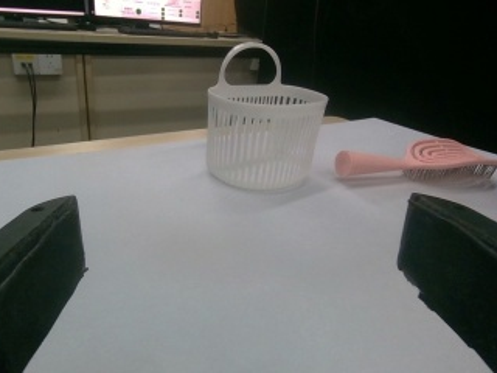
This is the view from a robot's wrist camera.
Am I right that the basket is wider than 0.3m? -> No
Depth of the hairbrush from the viewer? Measure in metres. -> 0.415m
I'd like the distance from the camera to the basket. Measure in metres. -> 0.327m
